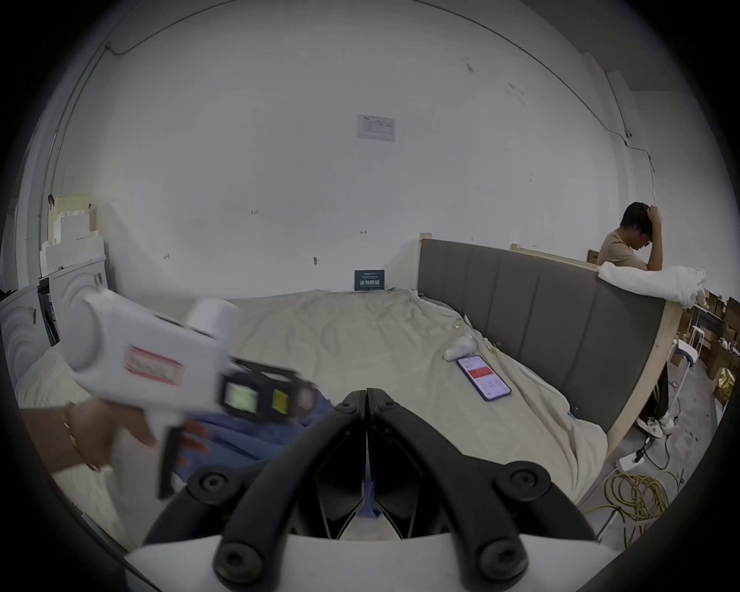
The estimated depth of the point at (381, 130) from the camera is 103.9 cm.
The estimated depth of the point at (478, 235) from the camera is 135.2 cm.
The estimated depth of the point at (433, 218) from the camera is 125.5 cm.
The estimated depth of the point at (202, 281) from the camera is 106.5 cm.
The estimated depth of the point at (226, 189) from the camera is 95.9 cm.
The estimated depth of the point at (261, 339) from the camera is 64.9 cm.
